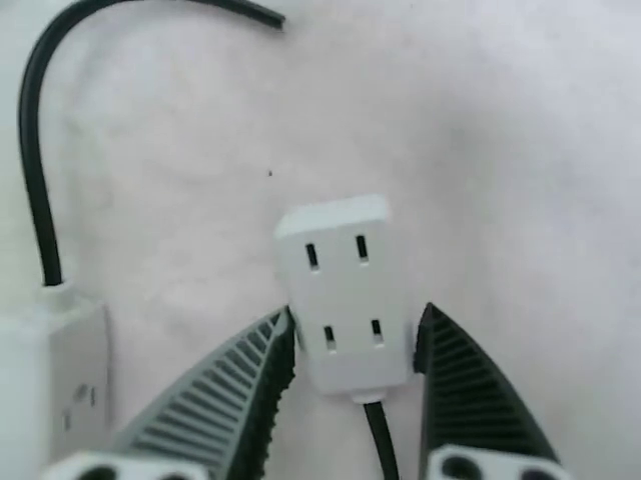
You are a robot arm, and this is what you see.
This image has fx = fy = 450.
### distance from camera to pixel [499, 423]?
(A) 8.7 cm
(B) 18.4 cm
(A)

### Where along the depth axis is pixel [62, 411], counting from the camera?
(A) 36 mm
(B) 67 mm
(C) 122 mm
(C)

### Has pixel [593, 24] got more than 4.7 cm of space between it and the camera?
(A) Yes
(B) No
(A)

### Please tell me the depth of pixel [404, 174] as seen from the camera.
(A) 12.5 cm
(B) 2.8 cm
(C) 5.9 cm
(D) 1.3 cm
(A)

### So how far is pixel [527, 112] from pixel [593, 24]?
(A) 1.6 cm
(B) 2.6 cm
(B)

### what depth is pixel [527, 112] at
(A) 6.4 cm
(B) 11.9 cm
(B)

